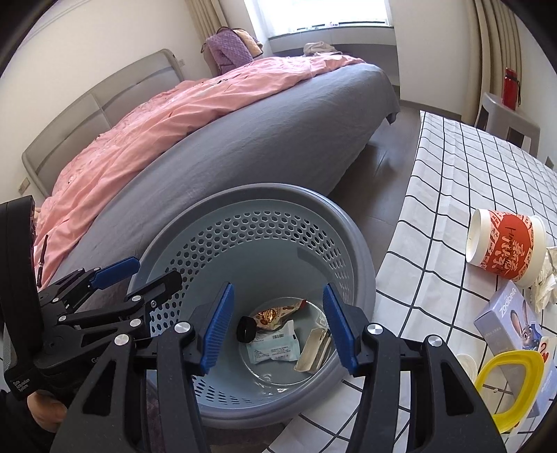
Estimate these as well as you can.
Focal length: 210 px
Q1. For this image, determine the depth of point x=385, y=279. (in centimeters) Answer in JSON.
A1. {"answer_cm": 16.5}

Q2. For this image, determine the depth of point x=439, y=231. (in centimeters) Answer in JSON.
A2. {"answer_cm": 17.8}

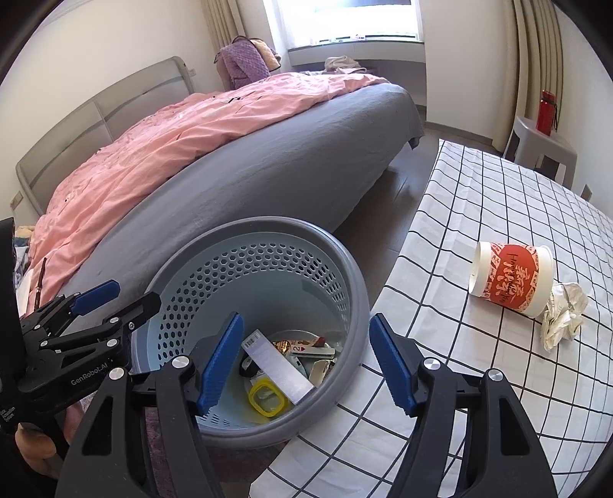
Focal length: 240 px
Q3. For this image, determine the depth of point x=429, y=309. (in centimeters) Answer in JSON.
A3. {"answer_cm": 19.6}

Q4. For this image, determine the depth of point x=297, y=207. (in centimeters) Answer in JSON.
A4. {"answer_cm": 48.1}

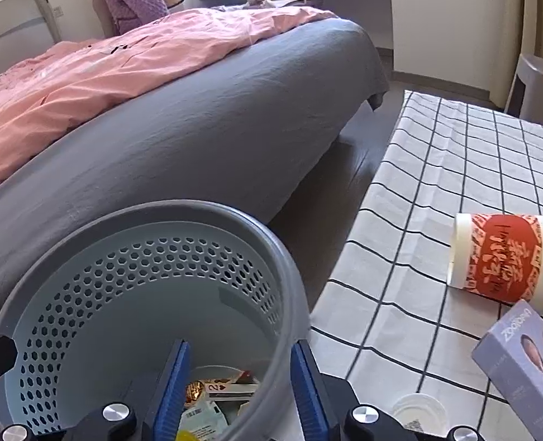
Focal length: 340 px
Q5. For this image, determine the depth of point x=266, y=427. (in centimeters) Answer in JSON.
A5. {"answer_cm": 15.4}

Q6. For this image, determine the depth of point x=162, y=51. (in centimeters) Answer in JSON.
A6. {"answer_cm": 59.2}

